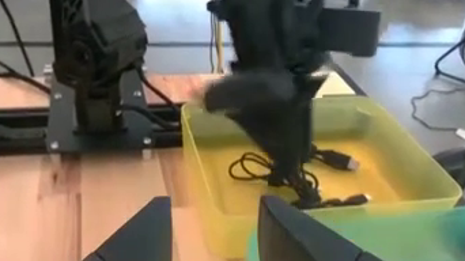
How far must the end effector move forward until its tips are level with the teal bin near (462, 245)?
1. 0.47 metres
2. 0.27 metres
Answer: 2
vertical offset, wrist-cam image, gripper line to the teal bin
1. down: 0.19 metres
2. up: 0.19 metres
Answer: 1
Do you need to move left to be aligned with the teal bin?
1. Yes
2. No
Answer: 2
